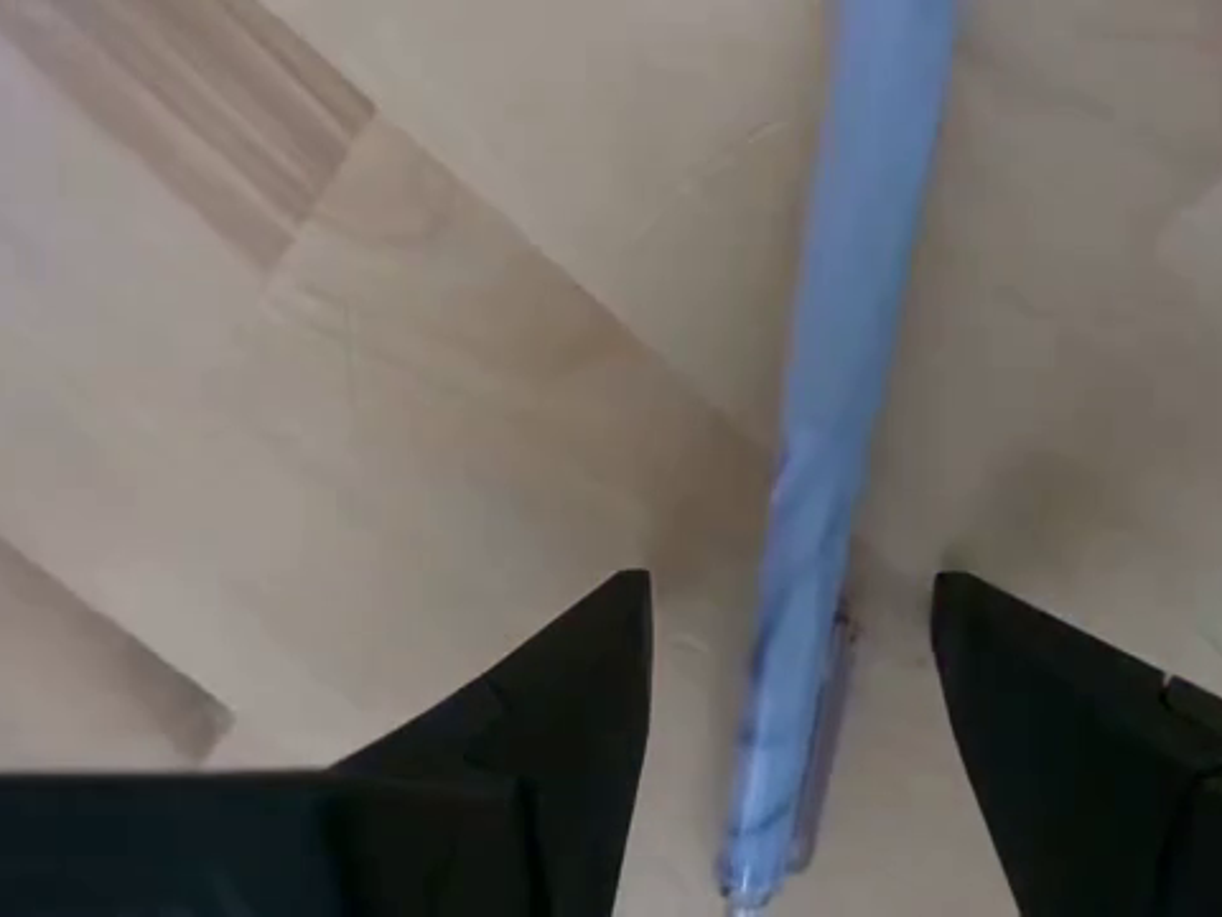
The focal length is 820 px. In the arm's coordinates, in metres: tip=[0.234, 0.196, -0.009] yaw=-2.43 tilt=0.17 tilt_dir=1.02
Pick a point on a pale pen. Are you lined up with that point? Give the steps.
Pale pen: pixel (823, 436)
Going straight down, the gripper lands at: (790, 601)
Gap right in the image ≈ 0.003 m
Gap up in the image ≈ 0.025 m
Image right, in the arm's axes = (cos(yaw), sin(yaw)) = (cos(-2.43), sin(-2.43)) = (-0.757, -0.653)
Image up, in the arm's axes = (-sin(yaw), cos(yaw)) = (0.653, -0.757)
Move = gap right × image right + gap up × image up = 0.003 × (-0.757, -0.653) + 0.025 × (0.653, -0.757) = (0.014, -0.021) m
Goal = tip + move = (0.234, 0.196) + (0.014, -0.021) = (0.248, 0.175) m
Distance to move = √(0.014² + (-0.021)²) = 0.025 m
Lined up (within 0.02 m)? 0.025 ≥ 0.02, so no
